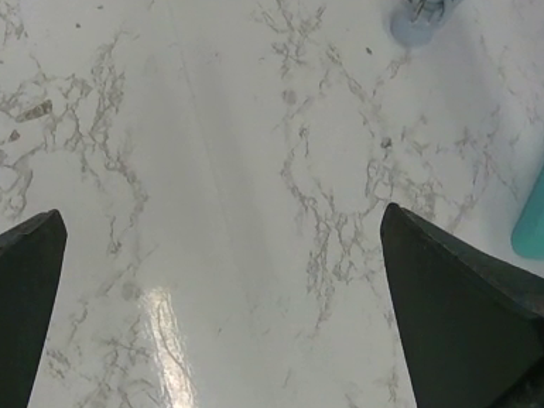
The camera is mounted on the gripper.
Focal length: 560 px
The picture puts the point at <257, 373> at a depth of 0.396 m.
The estimated depth of the point at <40, 124> from the camera is 0.353 m.
The direct distance between the point at <180, 291> and the point at <533, 223> works out to 0.321 m.
The 3D distance between the point at <257, 373> and the point at <361, 34> comes to 0.295 m.
